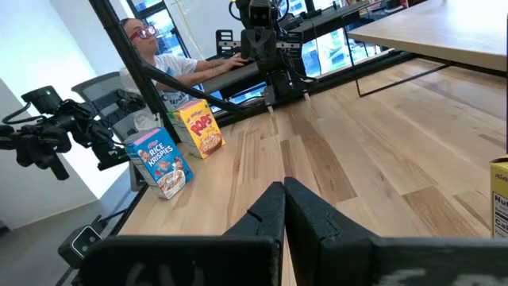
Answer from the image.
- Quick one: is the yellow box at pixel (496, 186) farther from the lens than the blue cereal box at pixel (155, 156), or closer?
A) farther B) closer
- B
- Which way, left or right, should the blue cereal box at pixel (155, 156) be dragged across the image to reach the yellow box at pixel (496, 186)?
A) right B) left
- A
